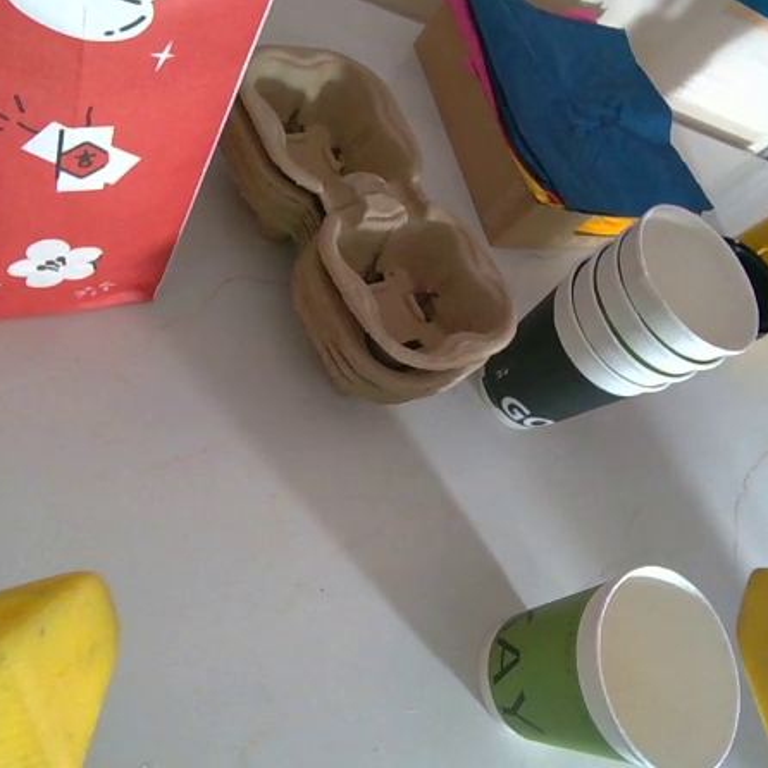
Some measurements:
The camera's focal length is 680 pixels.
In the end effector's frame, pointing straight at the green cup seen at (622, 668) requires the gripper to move down.
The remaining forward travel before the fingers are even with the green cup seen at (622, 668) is 145 mm.
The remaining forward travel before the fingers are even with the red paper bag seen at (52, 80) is 149 mm.
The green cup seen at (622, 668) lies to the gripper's right.
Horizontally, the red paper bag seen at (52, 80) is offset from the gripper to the left.
